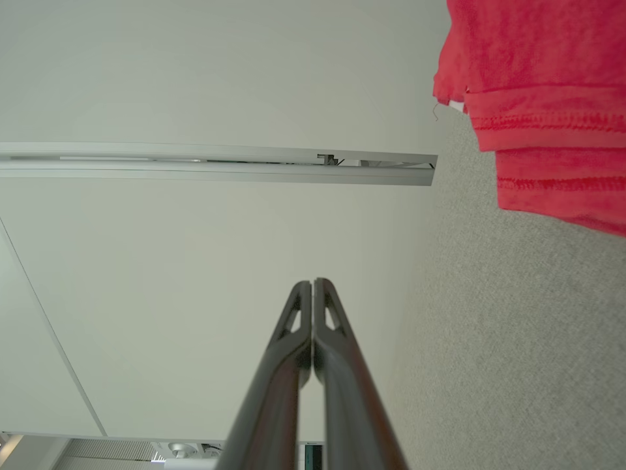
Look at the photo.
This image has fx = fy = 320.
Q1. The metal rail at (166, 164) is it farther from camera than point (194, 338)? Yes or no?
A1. No

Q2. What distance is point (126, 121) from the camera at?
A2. 67.7 centimetres

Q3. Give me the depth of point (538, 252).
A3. 18.6 centimetres

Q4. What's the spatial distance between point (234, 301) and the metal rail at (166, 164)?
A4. 37.4 centimetres

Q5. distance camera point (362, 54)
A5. 61.3 centimetres

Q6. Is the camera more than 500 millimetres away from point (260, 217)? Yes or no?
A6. Yes

